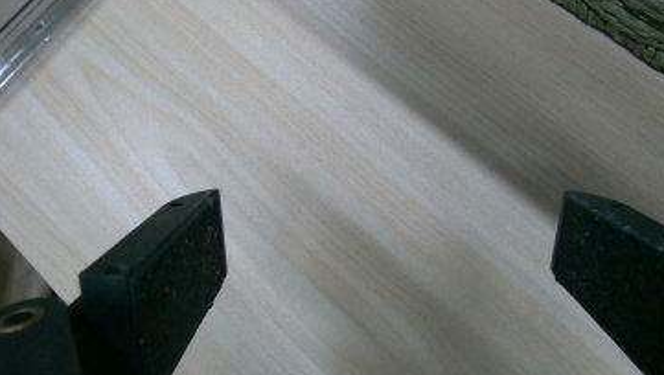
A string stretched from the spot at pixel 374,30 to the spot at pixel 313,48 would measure 2.3 cm.
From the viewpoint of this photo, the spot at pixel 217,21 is 15.1 cm away.
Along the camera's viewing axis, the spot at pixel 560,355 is 11.7 cm out.
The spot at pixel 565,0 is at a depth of 12.6 cm.
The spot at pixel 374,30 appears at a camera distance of 14.1 cm.
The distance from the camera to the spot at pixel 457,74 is 13.4 cm.
